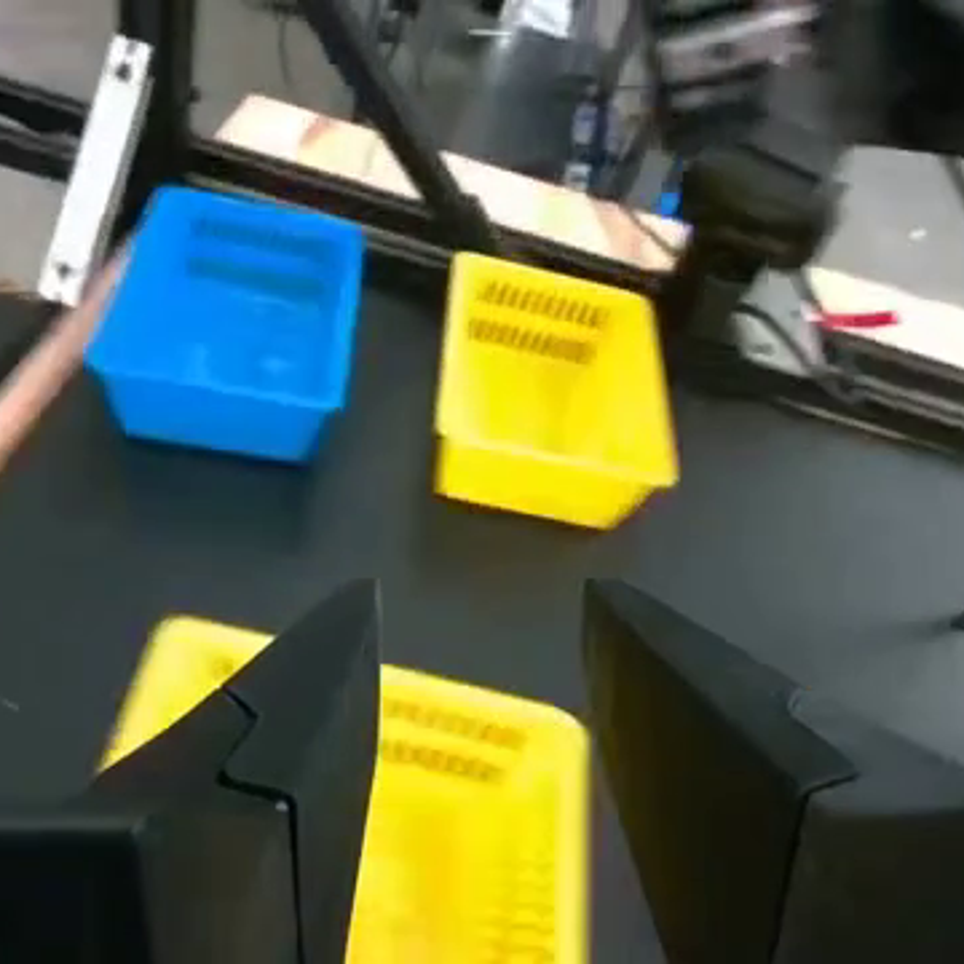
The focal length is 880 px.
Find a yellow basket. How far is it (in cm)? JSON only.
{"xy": [552, 400], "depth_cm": 51.9}
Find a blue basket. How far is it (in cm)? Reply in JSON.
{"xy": [220, 349], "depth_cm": 48.2}
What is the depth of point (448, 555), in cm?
42.6
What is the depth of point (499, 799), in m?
0.338
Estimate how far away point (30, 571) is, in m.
0.374
